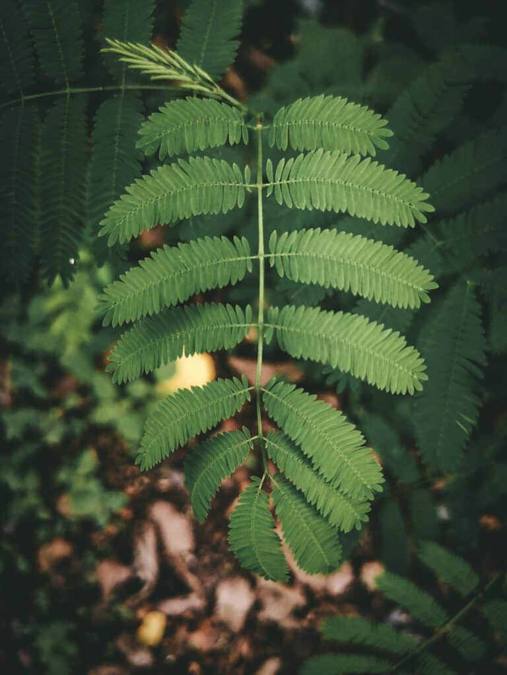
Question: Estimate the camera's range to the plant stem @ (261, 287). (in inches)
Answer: That's 7 inches.

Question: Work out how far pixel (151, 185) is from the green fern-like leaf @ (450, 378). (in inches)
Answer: Around 4 inches, point to point.

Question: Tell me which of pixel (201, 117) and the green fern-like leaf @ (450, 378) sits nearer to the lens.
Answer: It looks like pixel (201, 117) is nearer.

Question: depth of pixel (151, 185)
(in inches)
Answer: Approximately 6 inches.

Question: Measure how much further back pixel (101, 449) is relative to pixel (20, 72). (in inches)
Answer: Just about 4 inches.

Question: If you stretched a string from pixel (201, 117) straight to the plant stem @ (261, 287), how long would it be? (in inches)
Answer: Approximately 2 inches.

